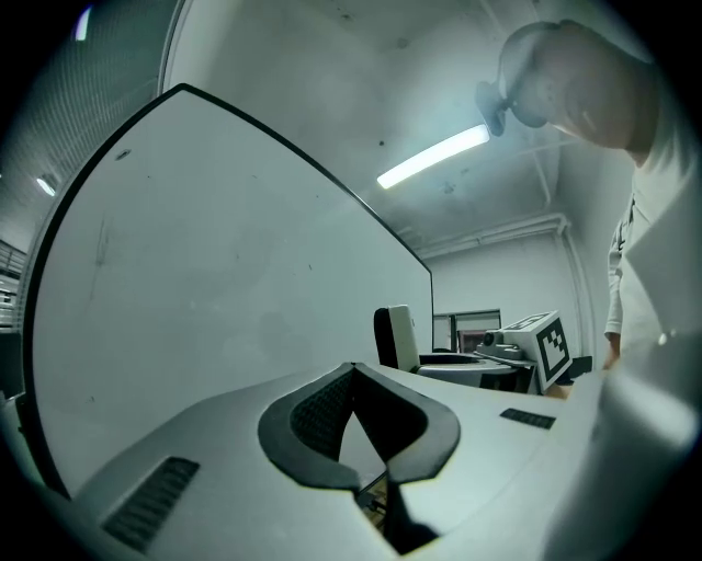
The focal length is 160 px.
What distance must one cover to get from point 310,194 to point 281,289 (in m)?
0.22

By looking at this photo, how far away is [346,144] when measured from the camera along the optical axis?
6.140 feet

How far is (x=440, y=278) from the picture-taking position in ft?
8.69

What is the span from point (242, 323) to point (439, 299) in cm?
292.5

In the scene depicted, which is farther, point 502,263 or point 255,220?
point 502,263

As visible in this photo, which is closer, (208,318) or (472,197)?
(208,318)

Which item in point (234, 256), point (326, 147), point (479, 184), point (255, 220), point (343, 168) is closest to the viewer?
point (234, 256)

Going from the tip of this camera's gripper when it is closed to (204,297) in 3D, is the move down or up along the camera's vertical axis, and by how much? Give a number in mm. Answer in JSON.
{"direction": "up", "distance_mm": 32}

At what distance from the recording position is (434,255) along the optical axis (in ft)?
8.63

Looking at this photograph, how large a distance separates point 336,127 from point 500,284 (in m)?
3.12

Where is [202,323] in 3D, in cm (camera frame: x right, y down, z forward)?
(-18.6, 5.4, 16.4)

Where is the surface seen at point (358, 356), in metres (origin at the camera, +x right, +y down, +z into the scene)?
(0.017, 0.175, 0.363)

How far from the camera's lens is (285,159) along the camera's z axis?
287 mm

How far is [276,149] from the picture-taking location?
0.27 metres

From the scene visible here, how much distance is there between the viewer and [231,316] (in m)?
0.19

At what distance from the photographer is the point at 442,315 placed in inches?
99.79

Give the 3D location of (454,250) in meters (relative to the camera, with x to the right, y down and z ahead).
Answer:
(1.670, -0.495, 2.392)

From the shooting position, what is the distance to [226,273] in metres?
0.20

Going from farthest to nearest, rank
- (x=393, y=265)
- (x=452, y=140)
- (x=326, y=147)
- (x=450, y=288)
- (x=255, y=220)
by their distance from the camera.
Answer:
(x=450, y=288) > (x=326, y=147) > (x=452, y=140) > (x=393, y=265) > (x=255, y=220)

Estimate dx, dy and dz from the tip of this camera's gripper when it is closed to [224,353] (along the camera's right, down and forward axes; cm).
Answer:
(-17.4, 4.2, 6.7)

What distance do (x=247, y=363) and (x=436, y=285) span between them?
297.0 cm

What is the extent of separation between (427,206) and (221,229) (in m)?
2.39

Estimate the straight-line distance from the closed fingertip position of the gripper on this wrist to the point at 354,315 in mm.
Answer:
268

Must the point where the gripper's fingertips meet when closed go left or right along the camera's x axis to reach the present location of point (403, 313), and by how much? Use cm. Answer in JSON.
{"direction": "right", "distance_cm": 4.5}

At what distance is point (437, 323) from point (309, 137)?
136.52 inches

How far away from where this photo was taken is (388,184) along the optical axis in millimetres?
1578
